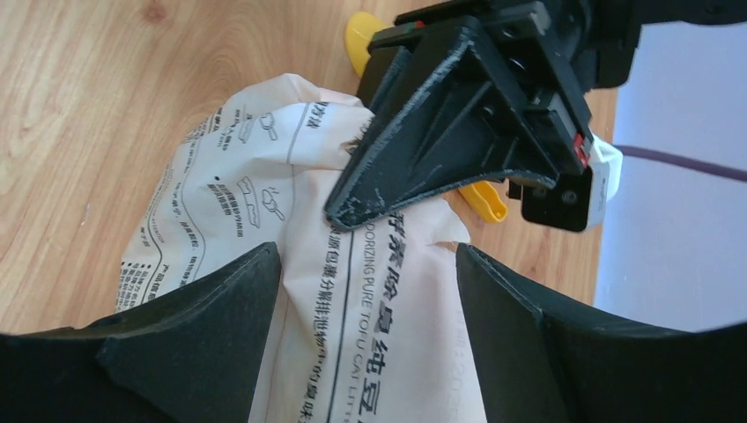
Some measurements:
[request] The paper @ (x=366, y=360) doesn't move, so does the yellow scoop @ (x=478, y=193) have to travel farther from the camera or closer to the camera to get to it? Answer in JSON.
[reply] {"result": "closer"}
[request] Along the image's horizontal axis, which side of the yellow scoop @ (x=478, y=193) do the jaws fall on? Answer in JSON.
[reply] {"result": "left"}
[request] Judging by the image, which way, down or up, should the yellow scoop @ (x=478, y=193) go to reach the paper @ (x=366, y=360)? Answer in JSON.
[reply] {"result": "down"}
